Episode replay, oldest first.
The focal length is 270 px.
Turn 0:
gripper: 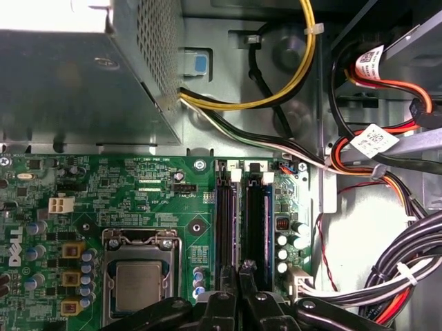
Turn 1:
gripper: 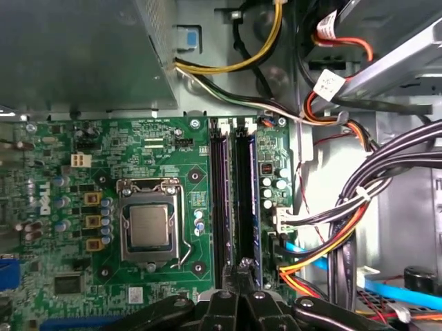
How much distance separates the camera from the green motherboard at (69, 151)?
0.221 metres

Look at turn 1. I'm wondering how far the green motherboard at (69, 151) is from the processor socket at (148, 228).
0.091 metres

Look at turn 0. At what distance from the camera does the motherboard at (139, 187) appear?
0.189 metres

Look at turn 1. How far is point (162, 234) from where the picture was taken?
0.218 metres

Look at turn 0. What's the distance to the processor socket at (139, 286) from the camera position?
0.180 metres

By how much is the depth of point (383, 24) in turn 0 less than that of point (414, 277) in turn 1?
0.072 metres

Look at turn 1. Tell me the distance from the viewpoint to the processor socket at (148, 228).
0.217 metres

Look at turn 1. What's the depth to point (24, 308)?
0.215 metres

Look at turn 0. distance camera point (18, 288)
0.182 metres

